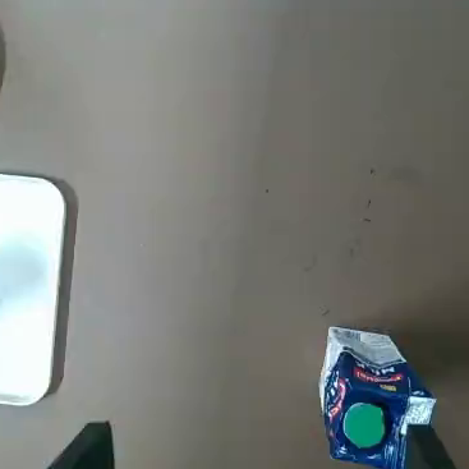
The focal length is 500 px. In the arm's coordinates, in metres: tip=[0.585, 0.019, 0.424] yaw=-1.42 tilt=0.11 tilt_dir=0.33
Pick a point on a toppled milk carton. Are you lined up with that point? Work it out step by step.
Toppled milk carton: at (372, 395)
Going straight down, the gripper lands at: (292, 300)
Error right in the image ~ 0.066 m
Error up in the image ~ -0.057 m
Image right, in the arm's axes = (cos(yaw), sin(yaw)) = (cos(-1.42), sin(-1.42)) = (0.150, -0.989)
Image up, in the arm's axes = (-sin(yaw), cos(yaw)) = (0.989, 0.150)
Move = error right * image right + error up * image up = 0.066 * (0.150, -0.989) + (-0.057) * (0.989, 0.150) = (-0.046, -0.074) m
New position = tip + move = (0.585, 0.019) + (-0.046, -0.074) = (0.539, -0.055) m
Distance to move = sqrt((-0.046)**2 + (-0.074)**2) = 0.087 m
Lined up (within 0.02 m)? 0.087 >= 0.02, so no
